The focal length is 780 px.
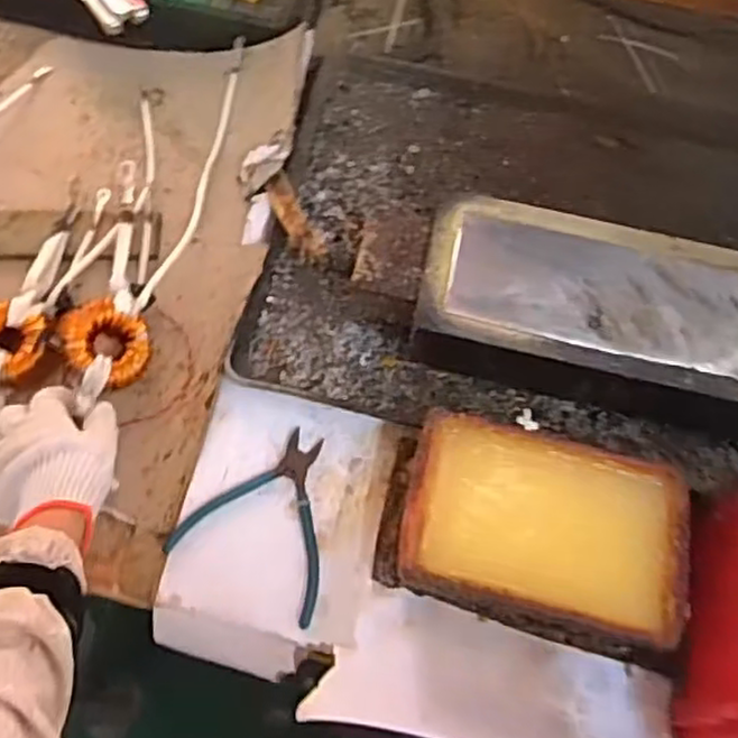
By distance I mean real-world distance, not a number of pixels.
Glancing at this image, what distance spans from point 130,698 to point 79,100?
3.052ft

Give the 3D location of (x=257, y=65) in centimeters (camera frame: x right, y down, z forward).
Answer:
(-11.6, -31.5, 79.1)

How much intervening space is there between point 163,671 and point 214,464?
2.524 ft

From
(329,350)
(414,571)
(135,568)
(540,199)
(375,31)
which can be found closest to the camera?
(414,571)

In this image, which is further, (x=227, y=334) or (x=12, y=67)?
(x=12, y=67)

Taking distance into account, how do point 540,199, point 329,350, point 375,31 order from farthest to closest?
point 375,31 > point 540,199 > point 329,350

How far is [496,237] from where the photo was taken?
2.176 feet

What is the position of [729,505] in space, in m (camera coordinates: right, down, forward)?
(0.254, 0.095, 0.576)

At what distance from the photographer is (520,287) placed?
0.645m

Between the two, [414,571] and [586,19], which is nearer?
[414,571]

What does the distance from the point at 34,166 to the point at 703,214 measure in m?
0.686

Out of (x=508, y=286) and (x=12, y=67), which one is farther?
(x=12, y=67)

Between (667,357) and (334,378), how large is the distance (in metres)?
0.272

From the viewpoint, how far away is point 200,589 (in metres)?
0.609

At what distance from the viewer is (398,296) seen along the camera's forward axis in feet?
2.115

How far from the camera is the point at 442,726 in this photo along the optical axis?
56.1 centimetres

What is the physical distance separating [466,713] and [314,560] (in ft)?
0.502

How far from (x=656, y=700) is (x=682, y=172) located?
51.2cm

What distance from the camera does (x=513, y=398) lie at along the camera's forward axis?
2.280 feet

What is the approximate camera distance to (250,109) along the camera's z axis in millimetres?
781

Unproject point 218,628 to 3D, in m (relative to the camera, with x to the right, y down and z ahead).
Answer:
(-0.117, 0.201, 0.612)

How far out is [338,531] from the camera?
25.06 inches

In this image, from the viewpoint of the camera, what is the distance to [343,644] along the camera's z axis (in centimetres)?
60.0
